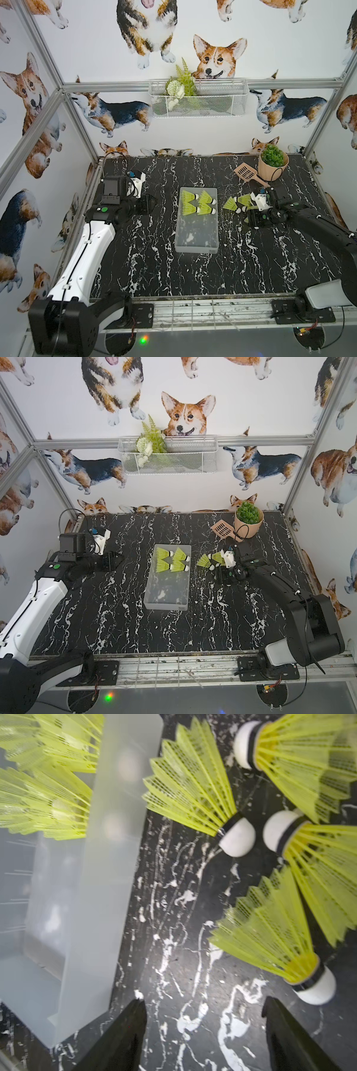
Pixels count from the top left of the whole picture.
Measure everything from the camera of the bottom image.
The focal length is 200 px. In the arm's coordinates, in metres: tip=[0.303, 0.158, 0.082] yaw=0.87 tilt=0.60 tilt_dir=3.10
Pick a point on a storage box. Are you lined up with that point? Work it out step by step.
Storage box: pixel (101, 868)
Going straight down, the gripper lands at: (240, 962)
Error right in the picture ~ -0.108 m
Error up in the picture ~ 0.070 m
Picture right, in the arm's axes = (cos(yaw), sin(yaw)) = (cos(0.87), sin(0.87)) = (0.645, 0.764)
Picture up, in the arm's axes = (-sin(yaw), cos(yaw)) = (-0.764, 0.645)
Move = error right * picture right + error up * picture up = -0.108 * (0.645, 0.764) + 0.070 * (-0.764, 0.645) = (-0.123, -0.037) m
Goal = tip + move = (0.303, 0.158) + (-0.123, -0.037) = (0.180, 0.121) m
Distance to move = sqrt((-0.123)**2 + (-0.037)**2) = 0.128 m
Lined up (within 0.02 m)? 0.128 >= 0.02, so no
